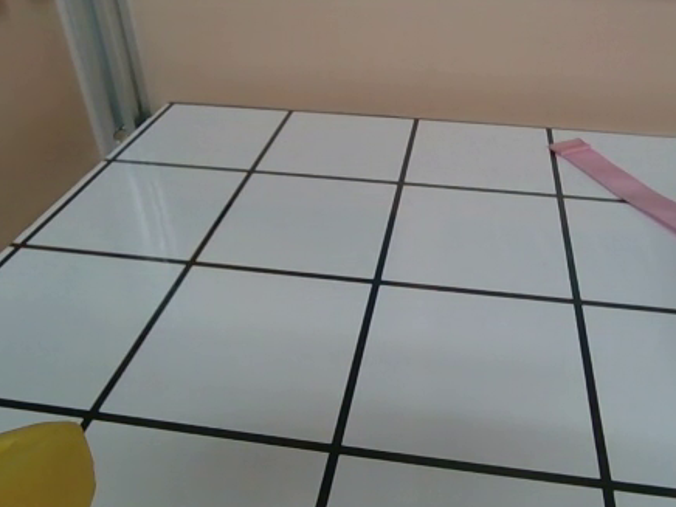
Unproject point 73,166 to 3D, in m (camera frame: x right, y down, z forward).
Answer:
(-0.201, -0.067, 0.480)

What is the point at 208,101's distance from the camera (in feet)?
1.694

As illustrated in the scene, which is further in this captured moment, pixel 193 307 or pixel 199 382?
pixel 193 307

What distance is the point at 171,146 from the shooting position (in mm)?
444

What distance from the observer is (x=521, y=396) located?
0.250 m

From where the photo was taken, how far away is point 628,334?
0.275m

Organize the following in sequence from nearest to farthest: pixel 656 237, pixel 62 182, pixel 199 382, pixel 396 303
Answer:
pixel 199 382
pixel 396 303
pixel 656 237
pixel 62 182

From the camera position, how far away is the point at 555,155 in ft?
1.356

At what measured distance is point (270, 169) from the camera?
1.351 ft

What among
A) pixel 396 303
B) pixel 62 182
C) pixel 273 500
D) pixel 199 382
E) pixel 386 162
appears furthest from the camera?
pixel 62 182

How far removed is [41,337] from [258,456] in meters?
0.126

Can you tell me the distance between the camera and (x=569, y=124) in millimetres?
462

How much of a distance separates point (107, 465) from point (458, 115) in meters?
0.355

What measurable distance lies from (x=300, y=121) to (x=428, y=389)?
0.274 m

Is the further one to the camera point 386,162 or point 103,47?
point 103,47

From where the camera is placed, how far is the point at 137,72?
511mm

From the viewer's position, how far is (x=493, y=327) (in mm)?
283

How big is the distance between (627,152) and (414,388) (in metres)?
0.264

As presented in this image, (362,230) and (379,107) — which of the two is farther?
(379,107)

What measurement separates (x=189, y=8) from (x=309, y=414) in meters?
0.358

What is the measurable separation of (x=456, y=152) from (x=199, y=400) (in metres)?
0.252

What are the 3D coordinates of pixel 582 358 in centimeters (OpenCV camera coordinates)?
(10.8, 4.7, 26.4)

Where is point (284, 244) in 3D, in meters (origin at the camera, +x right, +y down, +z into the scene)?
(-0.029, -0.005, 0.342)
